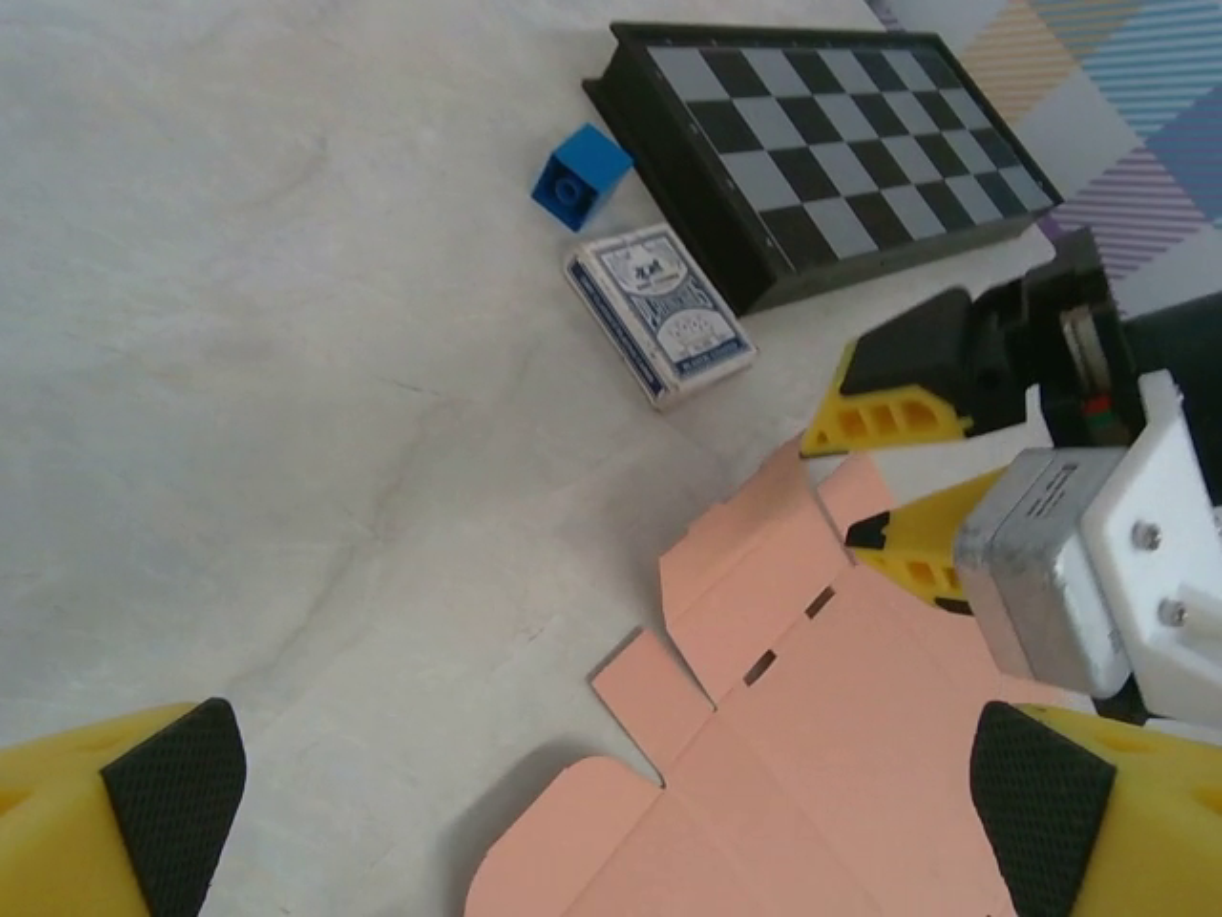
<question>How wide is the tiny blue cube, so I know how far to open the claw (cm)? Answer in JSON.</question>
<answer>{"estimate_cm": 3.3}</answer>
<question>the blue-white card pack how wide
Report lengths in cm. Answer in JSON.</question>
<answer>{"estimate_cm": 9.0}</answer>
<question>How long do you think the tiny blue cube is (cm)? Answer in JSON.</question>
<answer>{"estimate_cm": 4.8}</answer>
